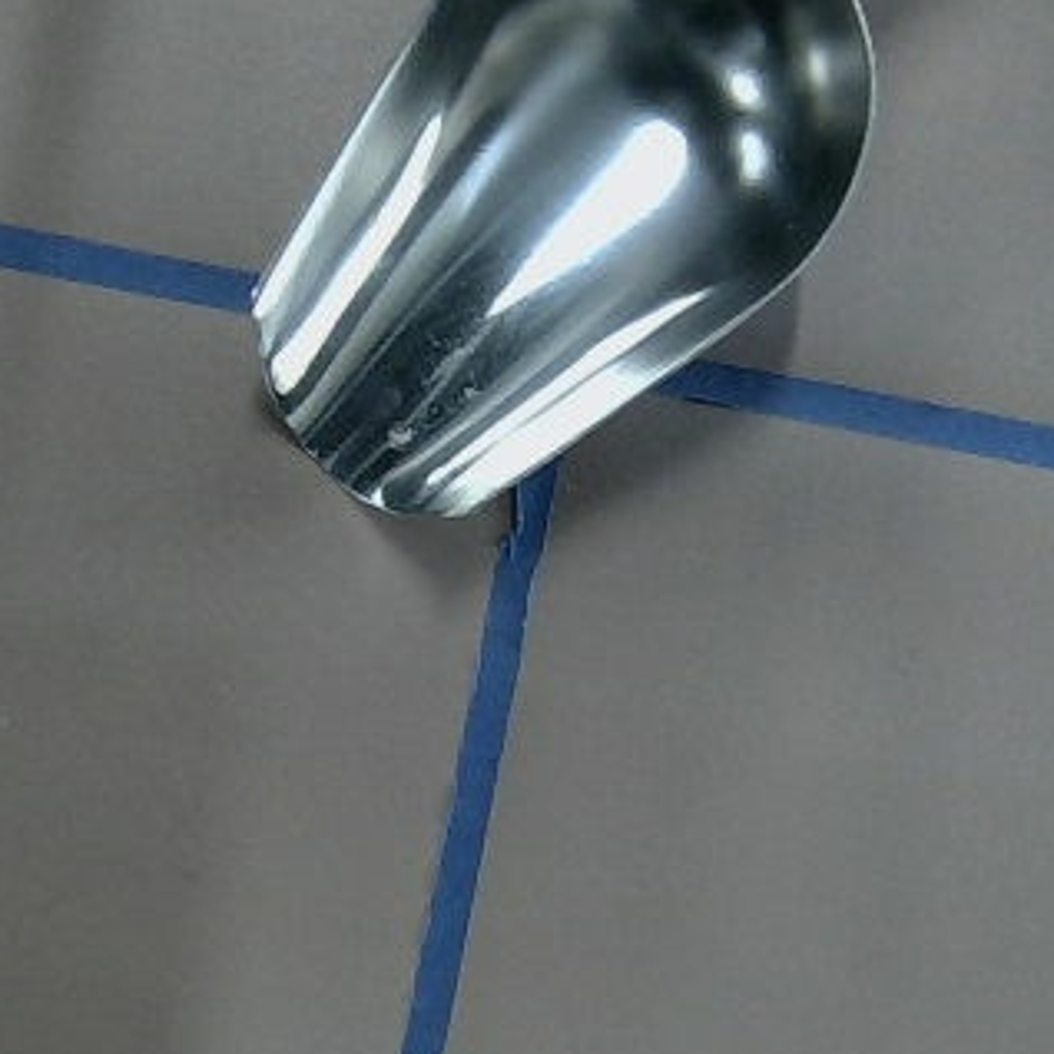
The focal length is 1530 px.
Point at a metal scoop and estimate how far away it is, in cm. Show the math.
Pixel: (611, 144)
Endpoints: (390, 78), (740, 317)
Size in pixels = sqrt((740 - 390)^2 + (317 - 78)^2) = 424 px
Actual size ≈ 9.2 cm
Distance = focal length * actual size / size in pixels = 1530 * 9.2 / 424 = 33.2 cm
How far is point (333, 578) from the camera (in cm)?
36.4
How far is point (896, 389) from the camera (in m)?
0.363
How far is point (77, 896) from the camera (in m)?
0.366
